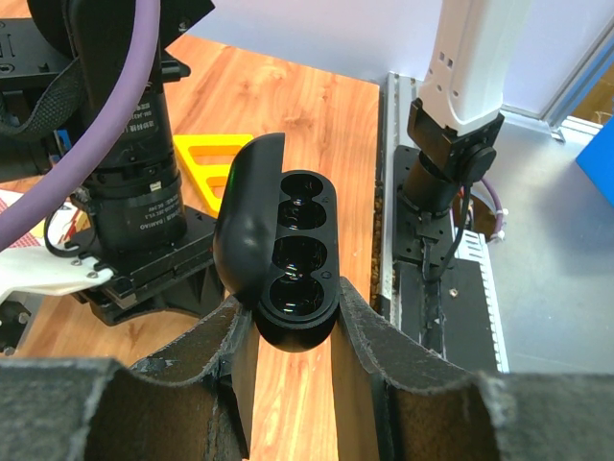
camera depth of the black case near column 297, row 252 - 12.9 cm
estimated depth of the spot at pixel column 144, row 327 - 35.2 cm
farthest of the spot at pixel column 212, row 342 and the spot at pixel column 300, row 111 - The spot at pixel column 300, row 111
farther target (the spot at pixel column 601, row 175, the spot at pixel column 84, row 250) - The spot at pixel column 601, row 175
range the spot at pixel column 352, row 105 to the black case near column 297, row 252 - 55.4 cm
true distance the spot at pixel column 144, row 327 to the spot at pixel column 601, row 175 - 66.7 cm
